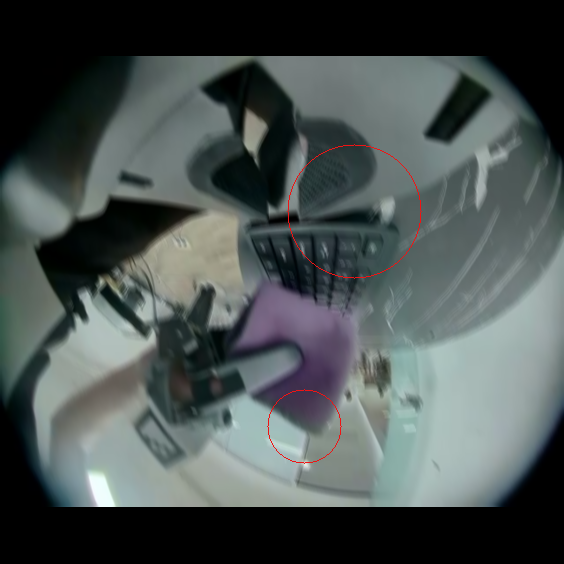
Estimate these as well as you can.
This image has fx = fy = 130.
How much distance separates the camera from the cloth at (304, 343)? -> From the lens, the cloth at (304, 343) is about 5.1 inches away.
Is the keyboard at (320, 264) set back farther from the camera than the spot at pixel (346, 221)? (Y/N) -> Y
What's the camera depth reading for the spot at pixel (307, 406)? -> From the viewpoint of this photo, the spot at pixel (307, 406) is 3.8 inches away.
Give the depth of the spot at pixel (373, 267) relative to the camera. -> The spot at pixel (373, 267) sits 4.3 inches from the camera.
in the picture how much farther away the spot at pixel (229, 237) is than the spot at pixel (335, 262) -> Depth-wise, the spot at pixel (229, 237) exceeds the spot at pixel (335, 262) by 41.7 inches.
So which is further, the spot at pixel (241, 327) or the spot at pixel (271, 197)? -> Seen from the camera, of the spot at pixel (241, 327) and the spot at pixel (271, 197) the further one is the spot at pixel (241, 327).
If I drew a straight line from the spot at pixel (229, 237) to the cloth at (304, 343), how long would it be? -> Between the spot at pixel (229, 237) and the cloth at (304, 343), the distance is 50.3 inches.
